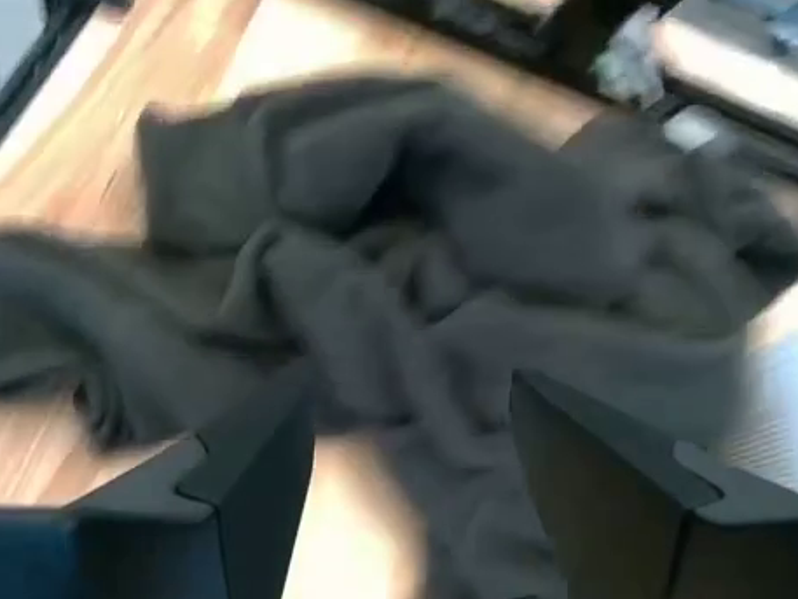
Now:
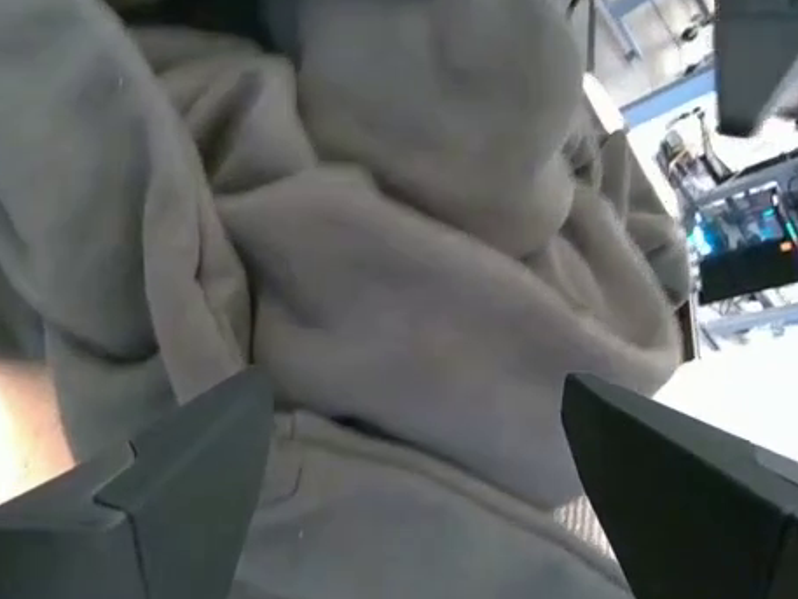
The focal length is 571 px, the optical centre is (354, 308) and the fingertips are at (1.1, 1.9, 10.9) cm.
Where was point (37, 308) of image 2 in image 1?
[351, 408]
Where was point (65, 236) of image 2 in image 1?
[360, 373]
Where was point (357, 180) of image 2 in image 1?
[496, 298]
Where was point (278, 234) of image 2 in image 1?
[462, 342]
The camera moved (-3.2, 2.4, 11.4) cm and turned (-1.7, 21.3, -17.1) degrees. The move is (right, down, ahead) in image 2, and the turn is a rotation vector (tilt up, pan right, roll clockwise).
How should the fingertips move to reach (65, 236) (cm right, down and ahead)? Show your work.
Same point in image 1: (360, 373)
Lens distortion: small
Without the rotation = (360, 373) rotated by (1.7, -21.3, 17.1) degrees = (123, 326)
Disparity in y = 326 - 236 = 90 px
Pixels from centre = 326 - 308 = 18 px
Depth = (focal length * move down - pixels from centre * move ahead) / disparity = (571 * 2.4 - 18 * 11.4) / 90 = (1370.4 - 205.2) / 90 = 1165.2 / 90 = 12.9 cm
Right of the camera = (x - centre x) * depth / focal length = (65 - 354) * 12.9 / 571 = -6.5 cm
Down from the camera = (y - centre y) * depth / focal length = (236 - 308) * 12.9 / 571 = -1.6 cm
From the fingertips = (right, down, depth) - fingertips = (-6.5, -1.6, 12.9) - (1.1, 1.9, 10.9) = (-7.6, -3.5, 2.0) cm
Between the fingers? no
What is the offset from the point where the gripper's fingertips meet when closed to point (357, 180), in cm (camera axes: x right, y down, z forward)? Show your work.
Same point in image 1: (496, 298)
Lens distortion: small
Without the rotation = (496, 298) rotated by (1.7, -21.3, 17.1) degrees = (283, 291)
Disparity in y = 291 - 180 = 111 px
Pixels from centre = 291 - 308 = -17 px
Depth = (focal length * move down - pixels from centre * move ahead) / disparity = (571 * 2.4 - (-17) * 11.4) / 111 = (1370.4 - (-193.8)) / 111 = 1564.2 / 111 = 14.1 cm
Right of the camera = (x - centre x) * depth / focal length = (357 - 354) * 14.1 / 571 = 0.1 cm
Down from the camera = (y - centre y) * depth / focal length = (180 - 308) * 14.1 / 571 = -3.2 cm
From the fingertips = (right, down, depth) - fingertips = (0.1, -3.2, 14.1) - (1.1, 1.9, 10.9) = (-1.0, -5.1, 3.2) cm
Between the fingers? no
